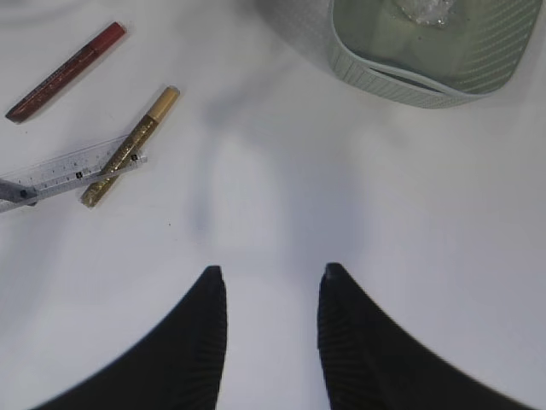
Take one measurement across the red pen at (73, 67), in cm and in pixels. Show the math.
Actual size ≈ 13.0 cm
Edges: (12, 120), (121, 26)
Apparent size = √((121 - 12)² + (120 - 26)²) = 144 px
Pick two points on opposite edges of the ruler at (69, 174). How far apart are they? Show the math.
Actual size ≈ 3.3 cm
Edges: (63, 155), (74, 189)
Apparent size = √((74 - 63)² + (189 - 155)²) = 36 px
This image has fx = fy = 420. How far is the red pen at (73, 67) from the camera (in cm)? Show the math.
Distance from the camera = focal length · actual size / apparent size = 420 · 13.0 / 144 = 37.9 cm
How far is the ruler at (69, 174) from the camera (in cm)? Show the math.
Distance from the camera = focal length · actual size / apparent size = 420 · 3.3 / 36 = 38.5 cm
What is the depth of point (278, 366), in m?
0.380
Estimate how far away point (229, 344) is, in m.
0.379
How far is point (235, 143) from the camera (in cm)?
39.3
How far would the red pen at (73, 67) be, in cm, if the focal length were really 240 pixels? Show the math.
Distance from the camera = focal length · actual size / apparent size = 240 · 13.0 / 144 = 21.7 cm
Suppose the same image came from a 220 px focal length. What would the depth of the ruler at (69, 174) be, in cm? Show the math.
Distance from the camera = focal length · actual size / apparent size = 220 · 3.3 / 36 = 20.2 cm
